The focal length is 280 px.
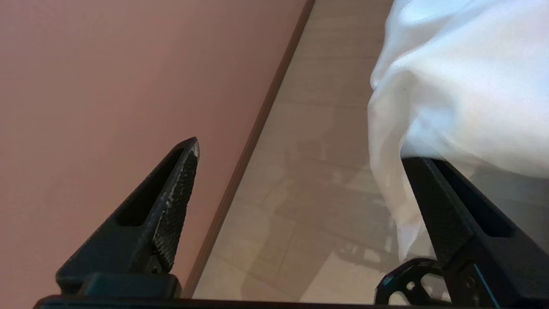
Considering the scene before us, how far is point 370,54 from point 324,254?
25.22 inches

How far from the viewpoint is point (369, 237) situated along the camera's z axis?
0.72 metres

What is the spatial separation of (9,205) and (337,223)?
0.71m

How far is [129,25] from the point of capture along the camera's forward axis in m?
0.60

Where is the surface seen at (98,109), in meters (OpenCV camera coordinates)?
(-0.383, -0.102, 0.578)

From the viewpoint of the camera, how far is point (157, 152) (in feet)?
2.32

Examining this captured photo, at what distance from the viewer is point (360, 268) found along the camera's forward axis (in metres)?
0.72

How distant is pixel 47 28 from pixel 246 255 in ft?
2.46

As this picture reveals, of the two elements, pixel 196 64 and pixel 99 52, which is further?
pixel 196 64

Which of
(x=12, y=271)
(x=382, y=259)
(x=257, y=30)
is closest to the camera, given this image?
(x=12, y=271)

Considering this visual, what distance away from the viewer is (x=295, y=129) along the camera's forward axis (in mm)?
942

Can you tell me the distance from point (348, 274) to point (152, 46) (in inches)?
29.34

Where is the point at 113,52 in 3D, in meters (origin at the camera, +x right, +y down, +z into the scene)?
(-0.354, -0.222, 0.583)

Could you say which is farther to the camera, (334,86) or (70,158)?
(334,86)

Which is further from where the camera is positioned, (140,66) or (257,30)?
(257,30)

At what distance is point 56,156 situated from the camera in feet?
1.75

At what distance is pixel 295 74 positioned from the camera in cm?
103.1

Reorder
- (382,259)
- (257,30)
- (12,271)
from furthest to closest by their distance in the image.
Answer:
(257,30)
(382,259)
(12,271)

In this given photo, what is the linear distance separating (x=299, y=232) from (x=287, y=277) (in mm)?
136

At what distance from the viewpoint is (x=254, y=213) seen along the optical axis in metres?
0.92

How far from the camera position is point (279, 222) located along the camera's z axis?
2.845 feet

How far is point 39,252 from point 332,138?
75.2 cm

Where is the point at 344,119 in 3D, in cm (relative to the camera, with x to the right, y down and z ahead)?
(19.5, -12.1, 87.1)
